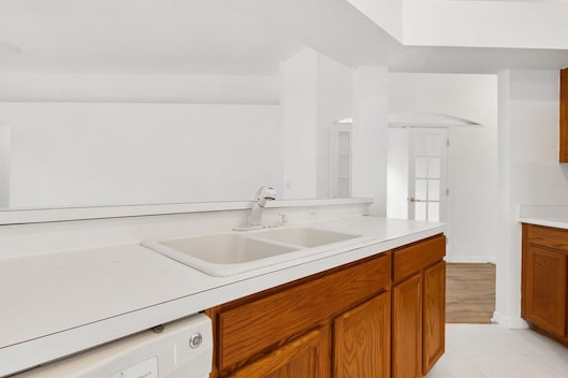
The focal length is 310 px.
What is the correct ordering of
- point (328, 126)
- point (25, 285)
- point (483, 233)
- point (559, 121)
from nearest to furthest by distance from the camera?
point (25, 285) → point (559, 121) → point (328, 126) → point (483, 233)

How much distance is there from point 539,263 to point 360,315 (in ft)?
6.61

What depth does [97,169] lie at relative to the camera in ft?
9.76

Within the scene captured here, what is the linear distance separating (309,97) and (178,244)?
2.55m

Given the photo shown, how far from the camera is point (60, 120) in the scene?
2.72m

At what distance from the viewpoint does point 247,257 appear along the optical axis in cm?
137

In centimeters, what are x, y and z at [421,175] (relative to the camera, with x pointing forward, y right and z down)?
(447, 194, -19)

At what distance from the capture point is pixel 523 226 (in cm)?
251

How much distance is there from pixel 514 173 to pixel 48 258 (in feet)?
10.0

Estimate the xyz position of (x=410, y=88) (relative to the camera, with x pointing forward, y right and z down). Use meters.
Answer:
(4.19, 1.68, -1.33)

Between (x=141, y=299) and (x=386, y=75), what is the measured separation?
238 centimetres

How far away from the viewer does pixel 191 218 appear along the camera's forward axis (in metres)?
1.35

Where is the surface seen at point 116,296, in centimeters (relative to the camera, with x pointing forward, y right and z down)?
(61, -33, 21)

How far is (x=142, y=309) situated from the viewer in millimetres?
565

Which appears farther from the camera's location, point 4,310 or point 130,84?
point 130,84

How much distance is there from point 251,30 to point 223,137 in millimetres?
1265

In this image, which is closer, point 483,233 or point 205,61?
point 205,61

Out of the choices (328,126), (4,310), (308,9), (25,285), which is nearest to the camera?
(4,310)

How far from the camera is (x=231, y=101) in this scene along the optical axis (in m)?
3.91

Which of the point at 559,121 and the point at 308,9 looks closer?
the point at 308,9

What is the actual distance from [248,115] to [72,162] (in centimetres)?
192

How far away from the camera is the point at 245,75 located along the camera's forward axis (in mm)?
4046

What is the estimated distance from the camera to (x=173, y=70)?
3.83 m
